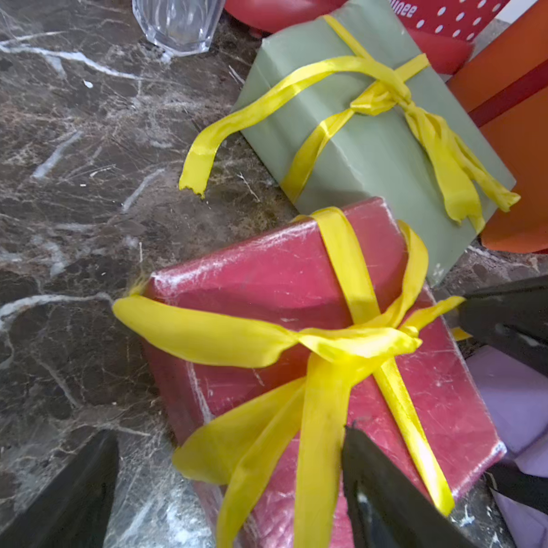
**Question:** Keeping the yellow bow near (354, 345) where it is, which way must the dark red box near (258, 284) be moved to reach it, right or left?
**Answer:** right

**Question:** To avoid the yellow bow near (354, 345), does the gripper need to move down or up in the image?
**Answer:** down

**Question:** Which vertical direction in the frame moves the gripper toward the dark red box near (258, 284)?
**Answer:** up

